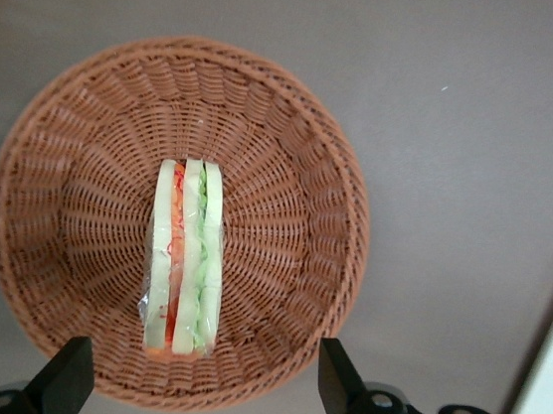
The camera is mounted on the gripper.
So which is further, the basket seen at column 47, row 216 or the sandwich seen at column 182, row 260? The basket
With the gripper opened to 20cm, will the basket seen at column 47, row 216 fit between the fingers? No
